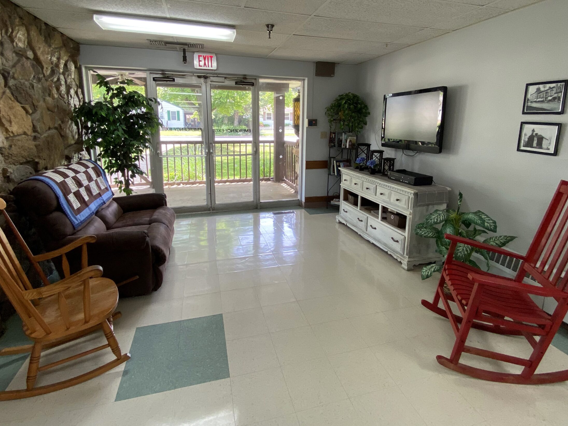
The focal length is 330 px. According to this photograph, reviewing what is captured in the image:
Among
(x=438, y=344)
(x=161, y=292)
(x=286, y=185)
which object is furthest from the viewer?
(x=286, y=185)

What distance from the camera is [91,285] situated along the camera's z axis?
85.4 inches

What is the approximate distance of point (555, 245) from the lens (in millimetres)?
2256

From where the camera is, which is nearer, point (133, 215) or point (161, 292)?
point (161, 292)

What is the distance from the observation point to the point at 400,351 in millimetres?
2118

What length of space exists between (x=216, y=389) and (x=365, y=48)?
13.3 feet

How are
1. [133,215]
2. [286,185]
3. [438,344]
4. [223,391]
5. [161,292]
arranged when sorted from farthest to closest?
1. [286,185]
2. [133,215]
3. [161,292]
4. [438,344]
5. [223,391]

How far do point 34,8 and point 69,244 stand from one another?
215 centimetres

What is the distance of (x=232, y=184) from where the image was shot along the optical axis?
5748mm

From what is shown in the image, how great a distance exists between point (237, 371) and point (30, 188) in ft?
6.14

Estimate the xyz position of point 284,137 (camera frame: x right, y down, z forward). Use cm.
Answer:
(0, -132, 583)

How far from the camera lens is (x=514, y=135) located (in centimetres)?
279

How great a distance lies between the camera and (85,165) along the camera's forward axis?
3317mm

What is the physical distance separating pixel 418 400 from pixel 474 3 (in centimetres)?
284

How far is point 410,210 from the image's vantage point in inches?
127

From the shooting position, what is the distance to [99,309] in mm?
1886

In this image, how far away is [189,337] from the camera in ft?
7.40

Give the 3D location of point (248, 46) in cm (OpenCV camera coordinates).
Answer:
(-44, -205, 412)

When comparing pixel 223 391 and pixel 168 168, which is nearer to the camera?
pixel 223 391

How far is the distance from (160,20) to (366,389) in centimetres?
346

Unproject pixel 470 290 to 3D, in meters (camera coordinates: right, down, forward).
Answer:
(1.16, 0.48, 2.08)

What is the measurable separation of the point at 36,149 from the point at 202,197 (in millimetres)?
2627

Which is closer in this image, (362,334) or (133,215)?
(362,334)
